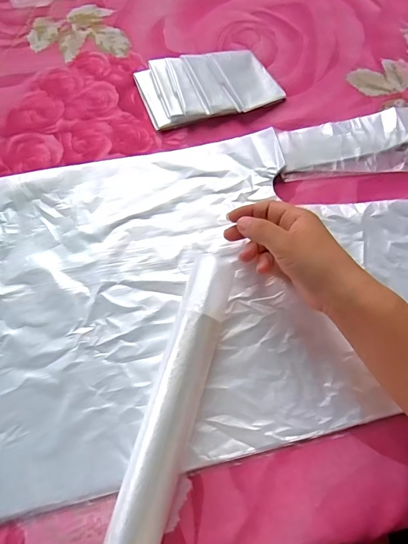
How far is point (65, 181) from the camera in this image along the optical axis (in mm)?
397

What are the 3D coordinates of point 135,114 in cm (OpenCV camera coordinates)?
(-7.8, -17.8, 43.5)

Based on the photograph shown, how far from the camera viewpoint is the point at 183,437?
30.1 centimetres

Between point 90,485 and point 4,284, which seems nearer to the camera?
point 90,485

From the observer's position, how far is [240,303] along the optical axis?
364 millimetres

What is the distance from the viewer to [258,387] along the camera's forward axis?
1.113 ft

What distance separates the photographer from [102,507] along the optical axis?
0.307 meters

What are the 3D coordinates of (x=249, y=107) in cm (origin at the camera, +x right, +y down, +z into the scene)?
(5.1, -18.5, 43.2)

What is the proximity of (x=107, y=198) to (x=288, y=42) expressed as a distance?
0.302 meters

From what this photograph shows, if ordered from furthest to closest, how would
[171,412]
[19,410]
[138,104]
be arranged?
[138,104] → [19,410] → [171,412]

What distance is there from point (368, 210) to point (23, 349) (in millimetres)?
359

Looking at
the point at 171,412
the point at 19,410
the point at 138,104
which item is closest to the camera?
the point at 171,412

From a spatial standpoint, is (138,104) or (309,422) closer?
(309,422)

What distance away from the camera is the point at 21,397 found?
33.0 centimetres

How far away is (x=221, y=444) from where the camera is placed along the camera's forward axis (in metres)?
0.323

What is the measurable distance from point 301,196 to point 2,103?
34.8cm

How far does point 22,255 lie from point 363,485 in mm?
365

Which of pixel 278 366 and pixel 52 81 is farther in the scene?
pixel 52 81

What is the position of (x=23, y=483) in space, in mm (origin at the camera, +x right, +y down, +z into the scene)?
(-145, 170, 310)

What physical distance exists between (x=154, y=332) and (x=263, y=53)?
365 mm

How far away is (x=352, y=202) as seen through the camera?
40.4 cm

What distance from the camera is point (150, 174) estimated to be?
404 millimetres

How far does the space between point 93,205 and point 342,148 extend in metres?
0.275
